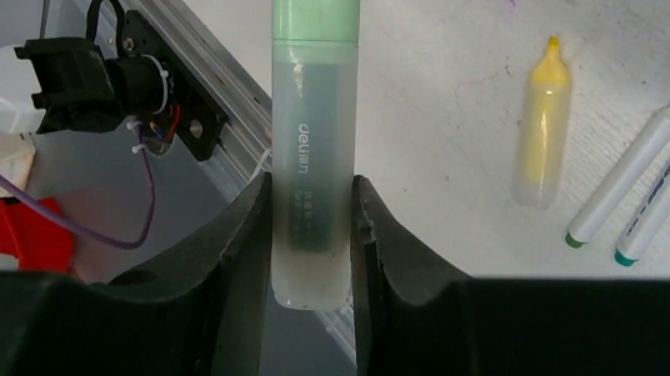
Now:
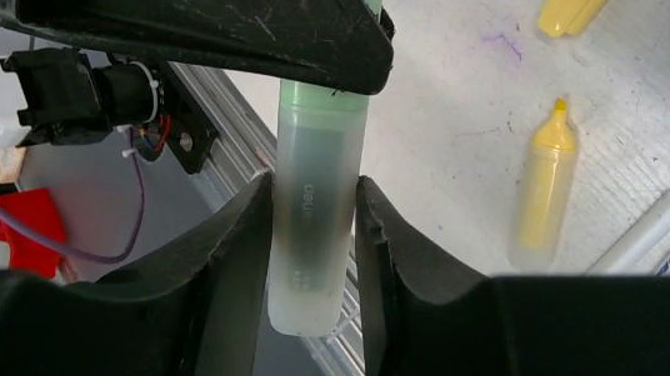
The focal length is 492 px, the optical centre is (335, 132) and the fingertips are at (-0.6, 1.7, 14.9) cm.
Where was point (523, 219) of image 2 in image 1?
[526, 156]
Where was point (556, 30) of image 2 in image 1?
out of view
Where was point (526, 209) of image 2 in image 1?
[528, 145]
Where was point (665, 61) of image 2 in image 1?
out of view
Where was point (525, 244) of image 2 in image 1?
[530, 180]
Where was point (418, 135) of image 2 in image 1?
[421, 90]
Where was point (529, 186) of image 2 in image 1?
[529, 124]
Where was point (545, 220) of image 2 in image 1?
[547, 154]
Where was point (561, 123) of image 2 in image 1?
[555, 57]
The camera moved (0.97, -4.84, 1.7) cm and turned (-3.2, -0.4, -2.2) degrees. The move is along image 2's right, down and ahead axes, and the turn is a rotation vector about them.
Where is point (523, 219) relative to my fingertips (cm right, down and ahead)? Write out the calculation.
In image 1: (526, 156)
Lens distortion: small
With the camera's turn undone = (526, 156) rotated by (3.2, 0.4, 2.2) degrees = (529, 136)
Parallax in y = 136 − 219 = -83 px
Pixels from centre = 136 − 132 = 4 px
Depth = (focal length × move down − pixels from centre × move ahead) ÷ parallax = (492 × (-4.84) − 4 × 1.7) ÷ (-83) = (-2381.28 − 6.8) ÷ (-83) = -2388.08 ÷ (-83) = 28.8 cm
Right of the camera = (x − centre x) × depth ÷ focal length = (523 − 335) × 28.8 ÷ 492 = 11.0 cm
Down from the camera = (y − centre y) × depth ÷ focal length = (219 − 132) × 28.8 ÷ 492 = 5.1 cm
From the fingertips = (right, down, depth) − fingertips = (11.0, 5.1, 28.8) − (-0.6, 1.7, 14.9) = (11.6, 3.4, 13.9) cm
Between the fingers? no
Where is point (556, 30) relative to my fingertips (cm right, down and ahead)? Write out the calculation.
In image 1: out of view, so can't triangulate
Depth ≈ 24.4 cm
Right of the camera = (x − centre x) × depth ÷ focal length = (556 − 335) × 24.4 ÷ 492 = 11.0 cm
Down from the camera = (y − centre y) × depth ÷ focal length = (30 − 132) × 24.4 ÷ 492 = -5.1 cm
From the fingertips = (right, down, depth) − fingertips = (11.0, -5.1, 24.4) − (-0.6, 1.7, 14.9) = (11.6, -6.8, 9.5) cm
Between the fingers? no
